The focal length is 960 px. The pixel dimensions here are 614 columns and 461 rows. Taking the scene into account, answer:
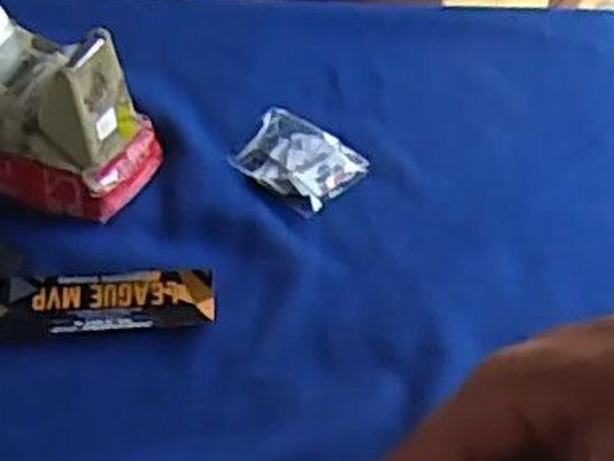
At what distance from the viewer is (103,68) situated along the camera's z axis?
0.544 m

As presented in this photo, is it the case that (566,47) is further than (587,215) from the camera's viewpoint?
Yes

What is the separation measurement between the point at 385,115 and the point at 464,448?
0.365 metres

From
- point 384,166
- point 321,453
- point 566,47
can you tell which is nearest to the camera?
point 321,453

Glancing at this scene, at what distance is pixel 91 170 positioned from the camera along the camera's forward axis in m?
0.561

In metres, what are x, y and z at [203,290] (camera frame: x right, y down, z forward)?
(-0.059, 0.034, 0.544)

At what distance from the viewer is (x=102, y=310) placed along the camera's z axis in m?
0.538

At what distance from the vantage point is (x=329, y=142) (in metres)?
0.617

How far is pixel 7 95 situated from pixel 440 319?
28.0 cm

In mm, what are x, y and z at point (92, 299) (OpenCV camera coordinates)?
(-123, 39, 543)

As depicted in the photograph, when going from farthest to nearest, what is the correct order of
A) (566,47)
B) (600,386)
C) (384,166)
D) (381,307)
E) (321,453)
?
(566,47)
(384,166)
(381,307)
(321,453)
(600,386)

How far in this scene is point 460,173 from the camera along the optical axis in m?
0.606

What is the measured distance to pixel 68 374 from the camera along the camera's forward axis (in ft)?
1.679

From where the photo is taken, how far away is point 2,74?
55.8 centimetres

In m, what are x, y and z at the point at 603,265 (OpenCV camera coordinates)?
(0.168, 0.020, 0.571)

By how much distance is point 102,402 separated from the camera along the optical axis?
0.501 m

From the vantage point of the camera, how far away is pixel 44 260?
0.553 m

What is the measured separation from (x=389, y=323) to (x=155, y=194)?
0.167 meters

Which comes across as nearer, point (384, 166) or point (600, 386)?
point (600, 386)

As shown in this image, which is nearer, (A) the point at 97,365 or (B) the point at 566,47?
(A) the point at 97,365

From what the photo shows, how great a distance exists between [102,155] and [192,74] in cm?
13.3

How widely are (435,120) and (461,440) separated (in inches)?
13.79

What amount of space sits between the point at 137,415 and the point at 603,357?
0.263 m
